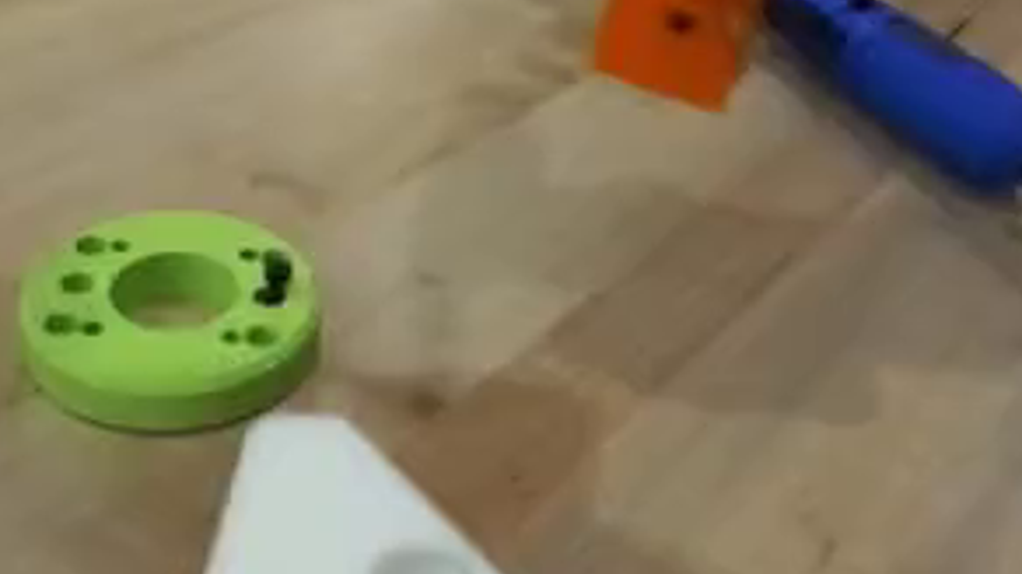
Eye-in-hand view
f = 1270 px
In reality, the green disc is 8.5 centimeters wide.
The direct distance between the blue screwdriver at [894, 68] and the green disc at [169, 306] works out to 32.6 centimeters.
